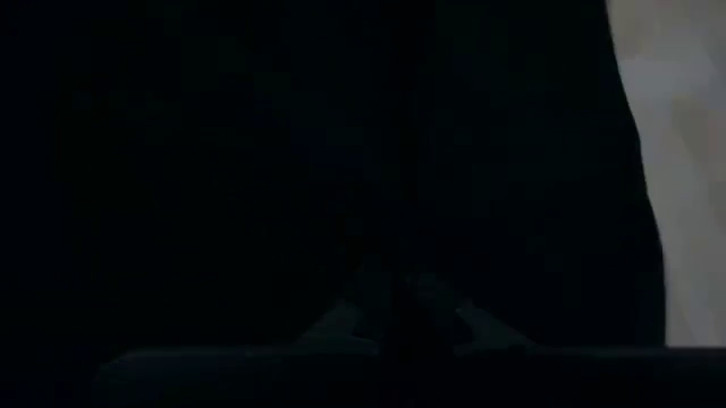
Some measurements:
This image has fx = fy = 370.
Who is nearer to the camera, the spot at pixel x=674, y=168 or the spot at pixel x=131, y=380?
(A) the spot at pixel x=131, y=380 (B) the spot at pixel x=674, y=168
(A) the spot at pixel x=131, y=380

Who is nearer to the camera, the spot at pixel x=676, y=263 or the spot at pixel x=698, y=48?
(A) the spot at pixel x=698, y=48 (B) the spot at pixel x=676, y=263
(B) the spot at pixel x=676, y=263

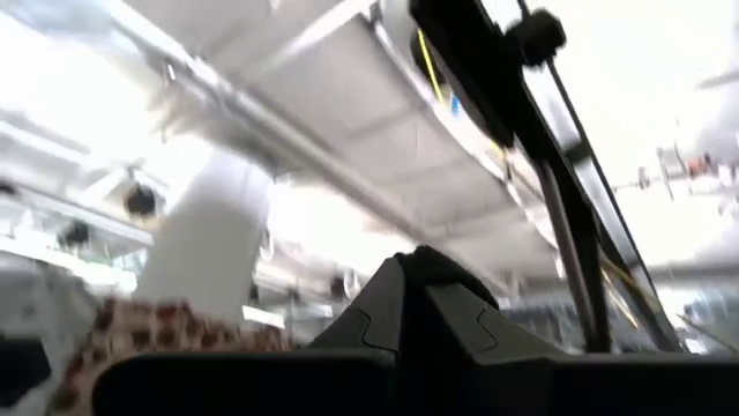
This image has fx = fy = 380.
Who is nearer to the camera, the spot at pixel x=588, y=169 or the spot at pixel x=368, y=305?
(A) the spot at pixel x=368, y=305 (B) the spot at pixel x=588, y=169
(A) the spot at pixel x=368, y=305

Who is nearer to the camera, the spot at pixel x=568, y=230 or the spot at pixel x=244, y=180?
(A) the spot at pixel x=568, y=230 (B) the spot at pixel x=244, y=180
(A) the spot at pixel x=568, y=230

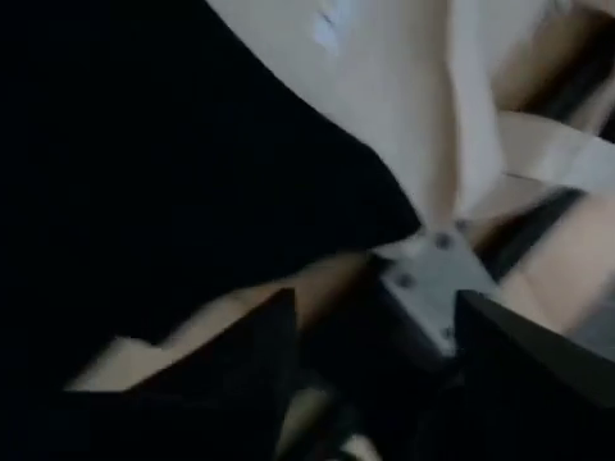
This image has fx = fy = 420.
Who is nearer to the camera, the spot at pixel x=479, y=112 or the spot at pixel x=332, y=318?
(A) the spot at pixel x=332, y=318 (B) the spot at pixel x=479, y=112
(B) the spot at pixel x=479, y=112

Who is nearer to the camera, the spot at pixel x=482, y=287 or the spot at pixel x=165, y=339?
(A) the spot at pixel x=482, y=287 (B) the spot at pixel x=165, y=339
(B) the spot at pixel x=165, y=339

